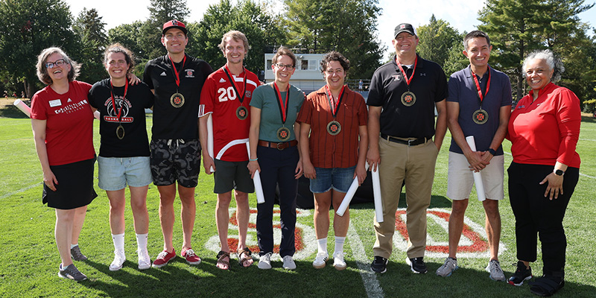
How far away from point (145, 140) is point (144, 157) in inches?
7.0

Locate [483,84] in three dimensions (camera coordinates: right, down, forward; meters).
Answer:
(1.72, -0.60, 3.63)

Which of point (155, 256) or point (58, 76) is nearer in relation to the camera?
point (58, 76)

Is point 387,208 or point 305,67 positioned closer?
point 387,208

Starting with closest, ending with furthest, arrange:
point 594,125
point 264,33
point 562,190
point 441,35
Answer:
point 562,190 → point 594,125 → point 264,33 → point 441,35

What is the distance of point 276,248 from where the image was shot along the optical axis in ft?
14.9

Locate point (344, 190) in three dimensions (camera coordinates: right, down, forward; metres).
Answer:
(0.46, 0.41, 3.85)

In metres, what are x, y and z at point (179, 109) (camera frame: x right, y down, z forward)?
(-1.15, -0.38, 3.80)

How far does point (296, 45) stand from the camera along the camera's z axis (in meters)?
50.2

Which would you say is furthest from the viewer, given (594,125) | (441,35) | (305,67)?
(441,35)

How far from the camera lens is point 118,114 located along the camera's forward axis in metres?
3.66

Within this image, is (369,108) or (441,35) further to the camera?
(441,35)

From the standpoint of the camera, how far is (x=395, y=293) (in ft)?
11.1

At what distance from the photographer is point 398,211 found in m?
5.95

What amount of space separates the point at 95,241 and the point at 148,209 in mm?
1426

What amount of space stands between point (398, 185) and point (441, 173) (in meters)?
5.85

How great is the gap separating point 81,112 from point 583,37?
43.8m

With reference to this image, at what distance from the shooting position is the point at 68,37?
39.7 metres

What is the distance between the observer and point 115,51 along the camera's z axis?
3738mm

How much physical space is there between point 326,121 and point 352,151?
1.26 feet

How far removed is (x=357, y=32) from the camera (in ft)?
165

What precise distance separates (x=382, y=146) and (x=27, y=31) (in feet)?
149

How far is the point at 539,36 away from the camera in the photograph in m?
36.3
